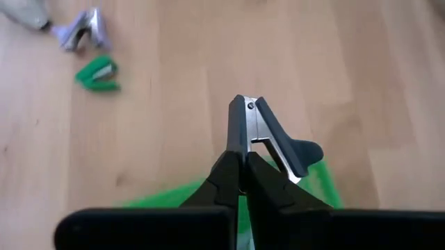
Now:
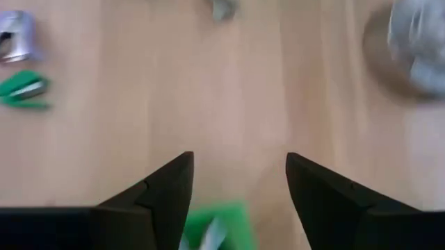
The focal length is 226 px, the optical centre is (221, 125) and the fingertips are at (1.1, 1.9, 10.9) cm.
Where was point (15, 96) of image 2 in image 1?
[93, 80]
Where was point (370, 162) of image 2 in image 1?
out of view
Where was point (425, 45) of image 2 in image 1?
out of view
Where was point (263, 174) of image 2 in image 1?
[329, 135]
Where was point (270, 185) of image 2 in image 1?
[337, 145]
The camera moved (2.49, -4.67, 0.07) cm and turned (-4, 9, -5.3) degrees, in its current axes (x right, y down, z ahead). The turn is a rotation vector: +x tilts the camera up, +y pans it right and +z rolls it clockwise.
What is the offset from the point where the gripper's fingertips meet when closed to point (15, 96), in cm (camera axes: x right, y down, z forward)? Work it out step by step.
Same point in image 1: (93, 80)
Lens distortion: small
Corrected for the turn = (93, 80) rotated by (4, -9, 5.3) degrees = (44, 42)
Shift in y = 42 - 96 = -54 px
Pixels from centre = 42 - 125 = -83 px
Depth = (focal length × move down - pixels from centre × move ahead) / shift = (226 × (-4.67) - (-83) × 0.07) / (-54) = (-1055.42 - (-5.81)) / (-54) = -1049.61 / (-54) = 19.4 cm
Right of the camera ≈ -17.9 cm
Down from the camera ≈ -2.5 cm
From the fingertips = (right, down, depth) - fingertips = (-17.9, -2.5, 19.4) - (1.1, 1.9, 10.9) = (-19.0, -4.4, 8.5) cm
Would the fingertips close on that exact spot? no
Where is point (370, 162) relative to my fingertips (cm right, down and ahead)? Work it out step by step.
Same point in image 1: out of view, so can't triangulate
Depth ≈ 24.0 cm
Right of the camera = (x - centre x) × depth / focal length = (370 - 221) × 24.0 / 226 = 15.8 cm
Down from the camera = (y - centre y) × depth / focal length = (162 - 125) × 24.0 / 226 = 3.9 cm
From the fingertips = (right, down, depth) - fingertips = (15.8, 3.9, 24.0) - (1.1, 1.9, 10.9) = (14.7, 2.0, 13.1) cm
Would the fingertips close on that exact spot? no
